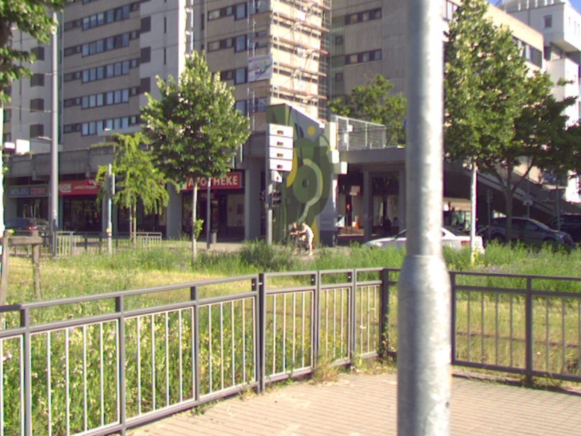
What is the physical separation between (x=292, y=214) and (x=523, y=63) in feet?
85.5

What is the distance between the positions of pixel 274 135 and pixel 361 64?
29289 millimetres

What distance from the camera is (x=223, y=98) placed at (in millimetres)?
21433

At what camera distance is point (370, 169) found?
4040 cm

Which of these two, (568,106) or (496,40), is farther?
(568,106)

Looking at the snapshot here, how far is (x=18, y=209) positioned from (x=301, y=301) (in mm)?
65826

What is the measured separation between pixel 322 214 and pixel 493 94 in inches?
961

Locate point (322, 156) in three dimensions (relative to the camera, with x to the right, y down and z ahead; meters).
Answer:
(1.77, -3.39, 40.38)

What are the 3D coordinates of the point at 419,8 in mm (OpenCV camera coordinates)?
(390, -618, 2175)

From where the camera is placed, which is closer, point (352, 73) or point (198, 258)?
point (198, 258)

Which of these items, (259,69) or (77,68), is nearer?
(259,69)

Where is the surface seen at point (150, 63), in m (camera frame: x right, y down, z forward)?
(-12.89, -13.75, 63.64)

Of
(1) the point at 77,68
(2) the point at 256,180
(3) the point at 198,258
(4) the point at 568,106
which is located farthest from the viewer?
(1) the point at 77,68

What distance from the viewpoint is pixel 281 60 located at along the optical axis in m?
60.1

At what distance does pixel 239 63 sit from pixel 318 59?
26.2ft

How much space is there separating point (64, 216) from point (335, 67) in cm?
2927

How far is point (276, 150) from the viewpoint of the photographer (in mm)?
35493

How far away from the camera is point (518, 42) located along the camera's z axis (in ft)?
52.7

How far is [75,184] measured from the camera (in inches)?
2367

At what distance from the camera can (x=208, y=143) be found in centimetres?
2227

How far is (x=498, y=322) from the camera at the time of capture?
10.3 meters

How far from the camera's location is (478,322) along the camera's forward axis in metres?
10.4

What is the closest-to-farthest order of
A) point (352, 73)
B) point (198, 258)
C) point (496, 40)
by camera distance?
point (496, 40) < point (198, 258) < point (352, 73)
